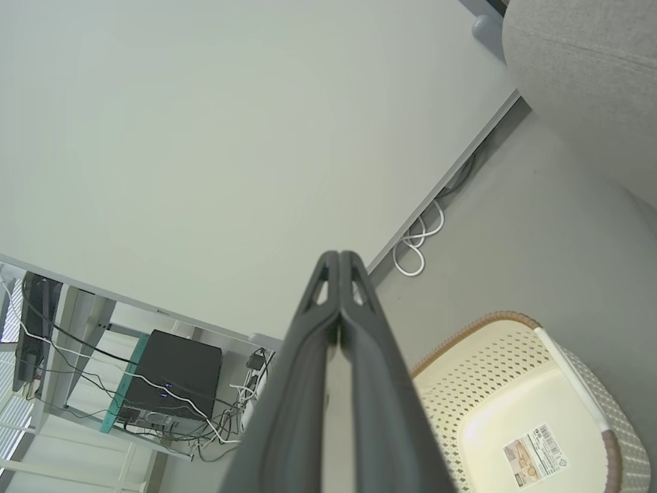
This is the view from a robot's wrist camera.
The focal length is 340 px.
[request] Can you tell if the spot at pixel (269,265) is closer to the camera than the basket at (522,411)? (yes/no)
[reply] No
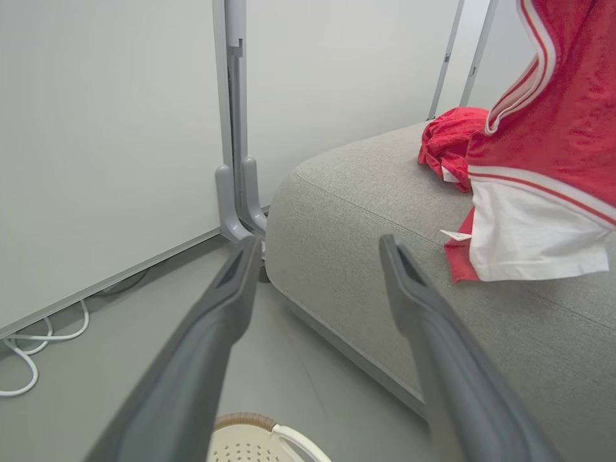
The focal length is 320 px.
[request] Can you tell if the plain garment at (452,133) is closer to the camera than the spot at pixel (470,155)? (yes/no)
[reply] No
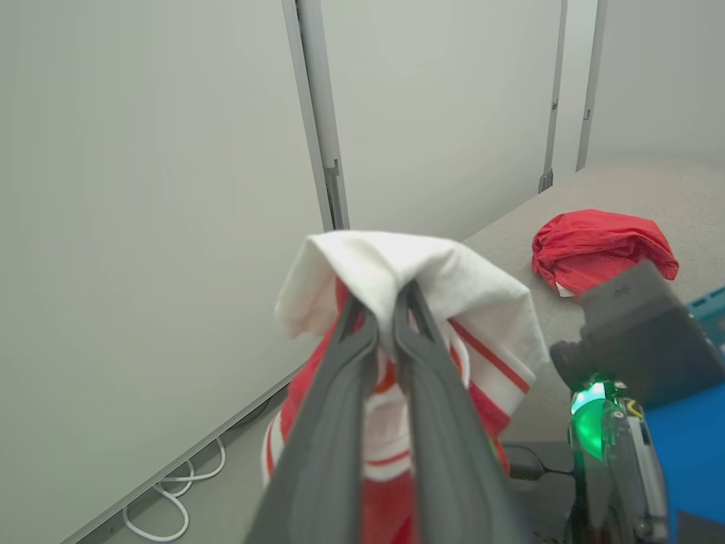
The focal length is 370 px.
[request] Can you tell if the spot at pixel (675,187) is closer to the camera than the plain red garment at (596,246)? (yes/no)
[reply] No
